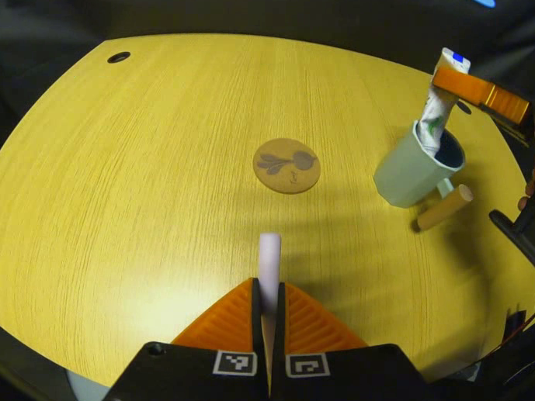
Not the length, the width: how wide is the round coaster?
A) 4.5 centimeters B) 8.7 centimeters
-> B) 8.7 centimeters
Camera distance of the round coaster?
A) 31.1 centimeters B) 53.7 centimeters C) 92.9 centimeters D) 160.6 centimeters
-> A) 31.1 centimeters
